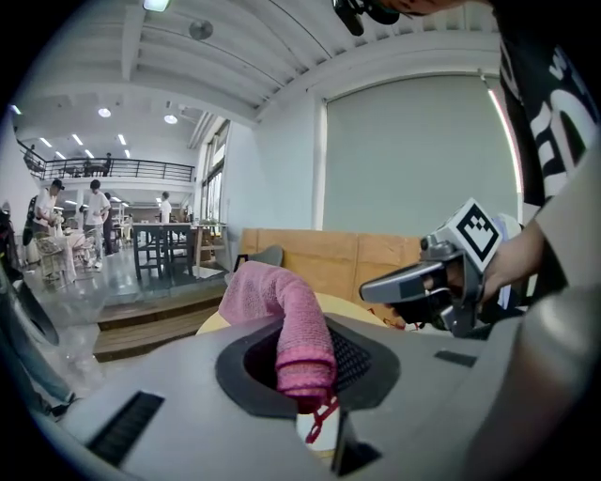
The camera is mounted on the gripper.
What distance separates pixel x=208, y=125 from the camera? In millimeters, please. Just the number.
3890
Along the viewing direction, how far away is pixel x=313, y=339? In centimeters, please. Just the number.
6
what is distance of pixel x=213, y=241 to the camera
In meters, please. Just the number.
2.62
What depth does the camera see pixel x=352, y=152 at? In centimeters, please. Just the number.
120
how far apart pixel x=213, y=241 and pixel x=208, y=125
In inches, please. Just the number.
193
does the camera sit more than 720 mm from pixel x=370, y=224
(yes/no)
Yes
